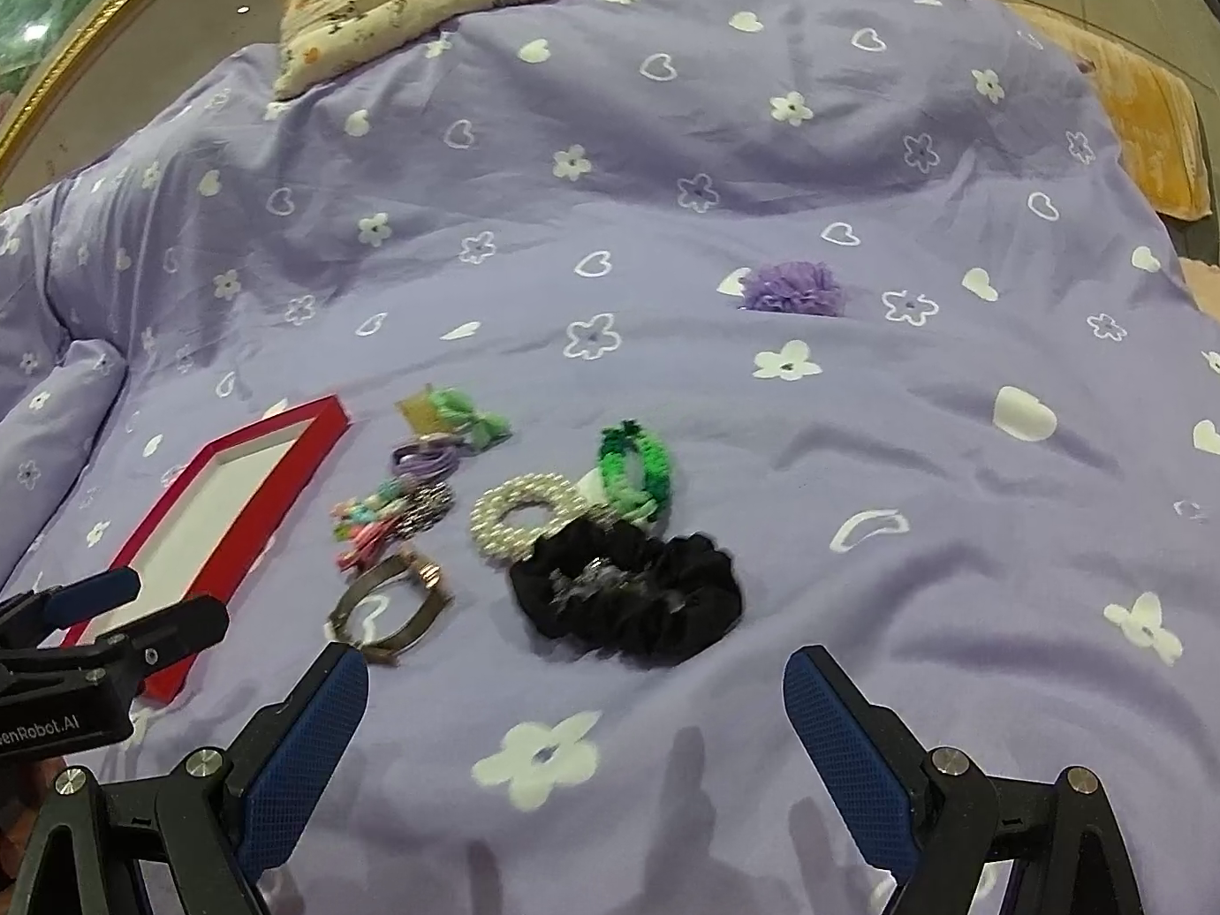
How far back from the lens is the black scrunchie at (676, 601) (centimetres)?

19.0

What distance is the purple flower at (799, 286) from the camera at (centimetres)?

33.3

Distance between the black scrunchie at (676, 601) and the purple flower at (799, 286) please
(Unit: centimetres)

26.0

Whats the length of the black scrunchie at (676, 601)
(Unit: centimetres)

9.2

